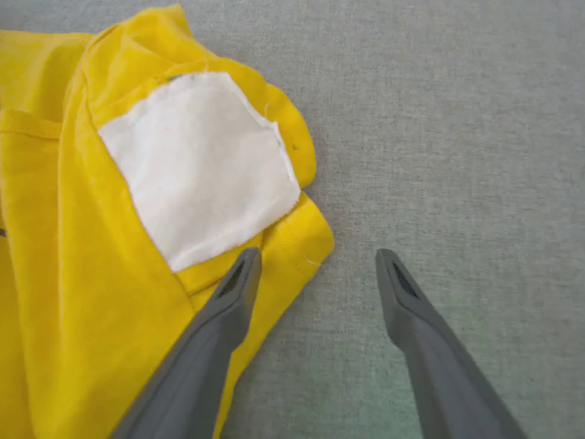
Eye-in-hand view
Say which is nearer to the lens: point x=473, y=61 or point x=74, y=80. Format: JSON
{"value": "point x=74, y=80"}
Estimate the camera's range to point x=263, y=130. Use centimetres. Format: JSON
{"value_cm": 11.5}
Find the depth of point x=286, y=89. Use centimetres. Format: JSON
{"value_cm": 14.8}
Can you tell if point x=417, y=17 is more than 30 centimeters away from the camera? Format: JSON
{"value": false}
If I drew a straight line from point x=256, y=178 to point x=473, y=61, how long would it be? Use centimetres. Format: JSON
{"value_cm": 13.2}
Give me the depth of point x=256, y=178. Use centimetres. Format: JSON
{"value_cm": 11.2}
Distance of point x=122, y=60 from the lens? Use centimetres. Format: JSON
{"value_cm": 11.4}
